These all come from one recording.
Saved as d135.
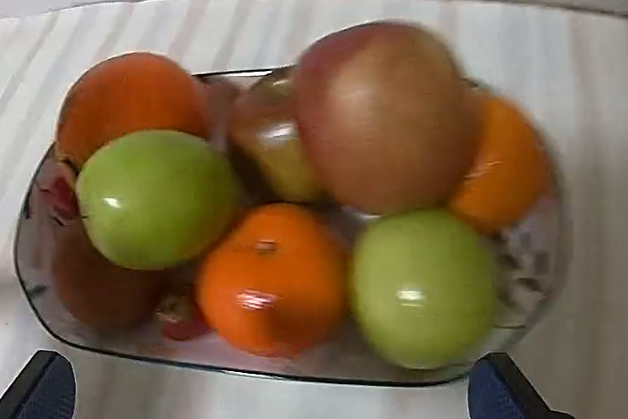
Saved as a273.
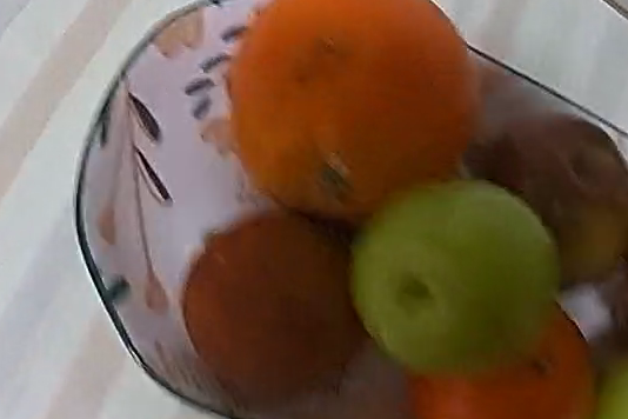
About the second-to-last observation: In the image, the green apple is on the left.
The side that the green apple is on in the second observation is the right.
